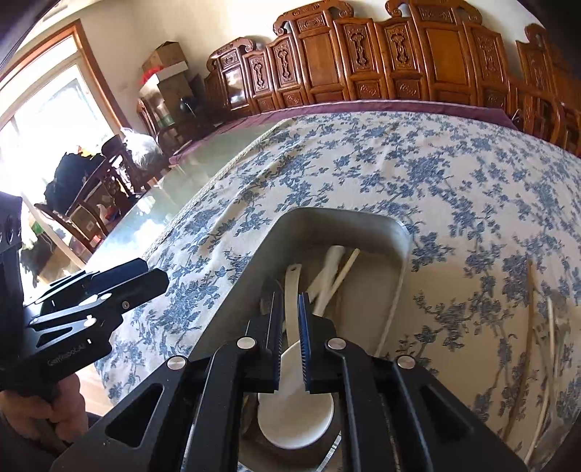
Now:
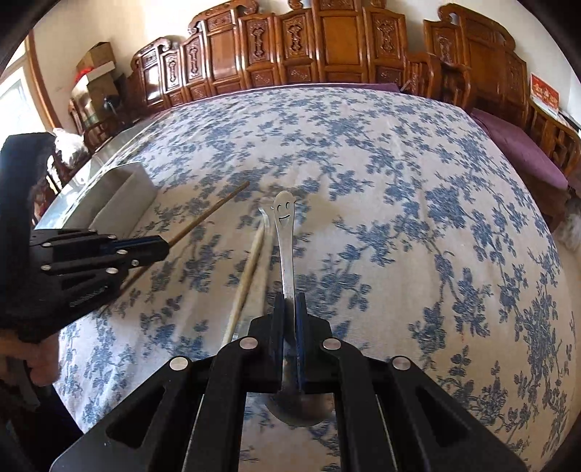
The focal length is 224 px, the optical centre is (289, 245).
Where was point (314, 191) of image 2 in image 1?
[566, 293]
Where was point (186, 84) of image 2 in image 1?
[277, 88]
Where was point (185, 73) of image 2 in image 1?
[275, 77]
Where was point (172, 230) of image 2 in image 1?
[469, 345]
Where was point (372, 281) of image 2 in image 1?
out of view
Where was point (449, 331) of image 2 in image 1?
out of view
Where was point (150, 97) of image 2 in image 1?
[233, 101]
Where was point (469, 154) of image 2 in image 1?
out of view
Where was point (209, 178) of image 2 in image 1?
[477, 258]
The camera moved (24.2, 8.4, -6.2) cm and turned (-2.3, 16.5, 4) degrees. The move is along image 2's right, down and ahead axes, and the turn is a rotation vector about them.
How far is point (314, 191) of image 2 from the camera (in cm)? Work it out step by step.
Same point in image 1: (566, 293)
Lens distortion: too large to triangulate
Depth by eye ≈ 22.8 cm
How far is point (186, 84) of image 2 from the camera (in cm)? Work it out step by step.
Same point in image 1: (277, 88)
Lens distortion: too large to triangulate
Depth by eye ≈ 114.3 cm
